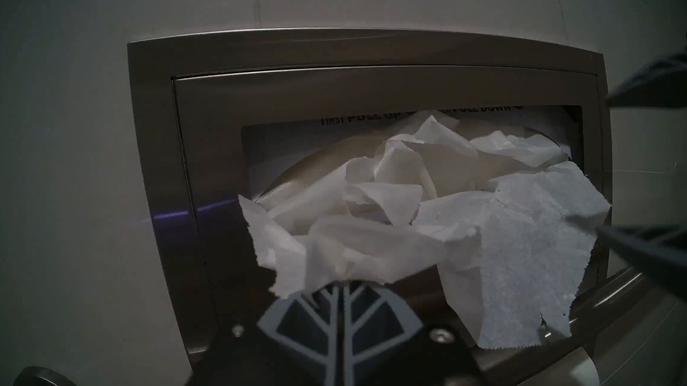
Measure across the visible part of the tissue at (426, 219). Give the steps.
Actual span: about 19.7 cm
Opposite edges: (282, 183), (588, 260)
Span in the image = sqrt((588 - 282)^2 + (260 - 183)^2) = 316 px
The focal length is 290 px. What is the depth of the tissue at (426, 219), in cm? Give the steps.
Depth = focal length * actual span / span in the image = 290 * 19.7 / 316 = 18.1 cm
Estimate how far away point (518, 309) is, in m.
0.140
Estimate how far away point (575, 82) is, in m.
0.249
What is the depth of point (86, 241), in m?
0.159
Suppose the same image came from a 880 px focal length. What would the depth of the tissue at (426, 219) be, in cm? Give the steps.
Depth = focal length * actual span / span in the image = 880 * 19.7 / 316 = 54.9 cm
